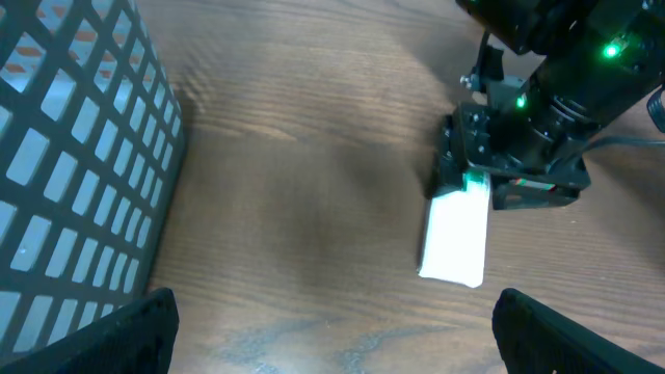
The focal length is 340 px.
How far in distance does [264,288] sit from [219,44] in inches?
12.17

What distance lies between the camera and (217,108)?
38.8 centimetres

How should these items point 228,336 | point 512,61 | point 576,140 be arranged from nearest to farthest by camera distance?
point 576,140 < point 228,336 < point 512,61

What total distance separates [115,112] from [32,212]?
0.084 metres

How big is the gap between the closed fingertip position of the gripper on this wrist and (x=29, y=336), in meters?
0.174

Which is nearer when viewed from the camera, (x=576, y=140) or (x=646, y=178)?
(x=576, y=140)

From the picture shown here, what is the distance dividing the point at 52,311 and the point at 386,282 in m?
0.244

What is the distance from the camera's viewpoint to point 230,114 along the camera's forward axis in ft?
1.263

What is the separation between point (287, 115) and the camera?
38.7cm

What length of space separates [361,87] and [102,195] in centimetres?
29.1

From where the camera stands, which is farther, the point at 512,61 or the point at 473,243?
the point at 512,61

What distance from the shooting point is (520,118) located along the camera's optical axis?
0.225 meters

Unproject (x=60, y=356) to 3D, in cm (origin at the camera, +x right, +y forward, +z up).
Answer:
(-4.9, 6.0, -3.1)

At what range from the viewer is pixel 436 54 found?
0.430 m

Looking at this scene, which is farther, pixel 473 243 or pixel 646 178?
pixel 646 178

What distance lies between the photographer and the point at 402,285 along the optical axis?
0.317 meters

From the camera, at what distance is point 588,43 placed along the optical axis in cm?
16.7

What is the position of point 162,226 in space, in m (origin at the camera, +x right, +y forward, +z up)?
(-0.169, 0.330, -0.039)

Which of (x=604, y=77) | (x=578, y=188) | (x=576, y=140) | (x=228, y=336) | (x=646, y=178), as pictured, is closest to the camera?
(x=604, y=77)

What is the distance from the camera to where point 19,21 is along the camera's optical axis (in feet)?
0.477

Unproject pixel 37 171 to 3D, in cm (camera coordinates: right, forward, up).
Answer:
(-14.4, 16.2, 0.8)

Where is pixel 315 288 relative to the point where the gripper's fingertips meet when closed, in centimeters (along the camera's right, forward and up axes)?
(-1.7, 21.8, -6.0)

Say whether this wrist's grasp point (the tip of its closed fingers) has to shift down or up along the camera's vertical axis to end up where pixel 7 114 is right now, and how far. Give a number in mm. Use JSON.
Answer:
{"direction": "up", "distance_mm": 65}

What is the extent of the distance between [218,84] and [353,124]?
169 mm

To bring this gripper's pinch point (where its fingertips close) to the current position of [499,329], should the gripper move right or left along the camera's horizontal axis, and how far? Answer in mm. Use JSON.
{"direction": "right", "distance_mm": 47}

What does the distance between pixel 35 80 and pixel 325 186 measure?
24.2 cm

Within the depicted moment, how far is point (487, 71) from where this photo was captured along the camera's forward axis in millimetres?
298
